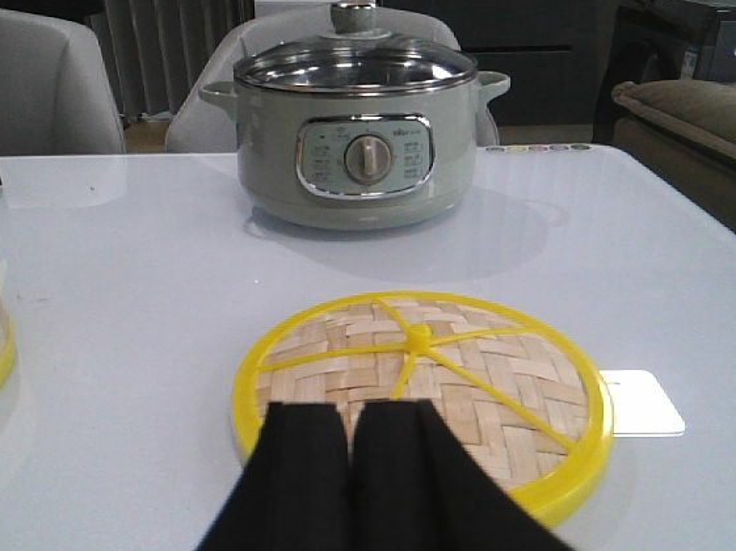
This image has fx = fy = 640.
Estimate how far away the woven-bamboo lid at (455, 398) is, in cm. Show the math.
Physical size: about 21.3 cm
Edge pixels: (251, 350), (611, 435)
Size in pixels = sqrt((611 - 251)^2 + (435 - 350)^2) = 370 px
Depth = focal length * physical size / size in pixels = 640 * 21.3 / 370 = 36.8 cm
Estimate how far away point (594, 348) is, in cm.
44.5
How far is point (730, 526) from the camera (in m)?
0.311
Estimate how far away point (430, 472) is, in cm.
9.2
